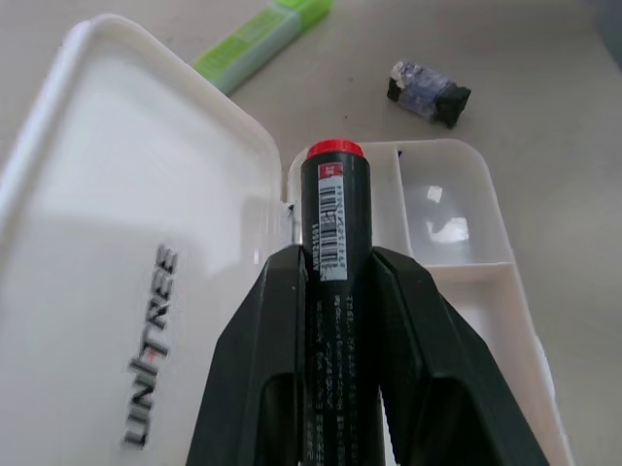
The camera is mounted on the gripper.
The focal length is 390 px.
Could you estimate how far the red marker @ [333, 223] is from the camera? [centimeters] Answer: 9 cm.
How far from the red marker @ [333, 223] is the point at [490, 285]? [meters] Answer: 0.09 m.
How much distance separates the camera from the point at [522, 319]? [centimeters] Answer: 14 cm.
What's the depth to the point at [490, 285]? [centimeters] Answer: 15 cm.
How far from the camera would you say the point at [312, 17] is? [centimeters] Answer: 23 cm.
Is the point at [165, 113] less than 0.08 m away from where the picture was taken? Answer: No.
